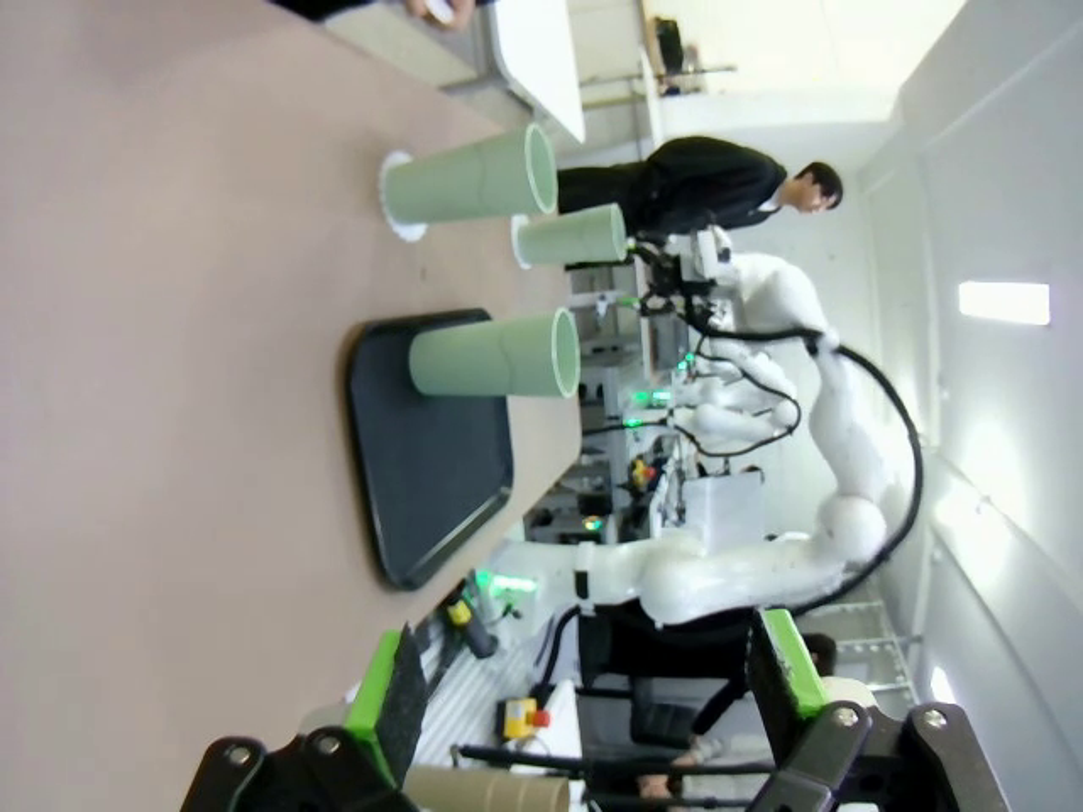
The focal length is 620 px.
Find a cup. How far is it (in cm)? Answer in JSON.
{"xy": [516, 356], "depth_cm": 57.3}
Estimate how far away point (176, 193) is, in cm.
33.8
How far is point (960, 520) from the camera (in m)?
3.414
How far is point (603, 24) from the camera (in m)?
3.812
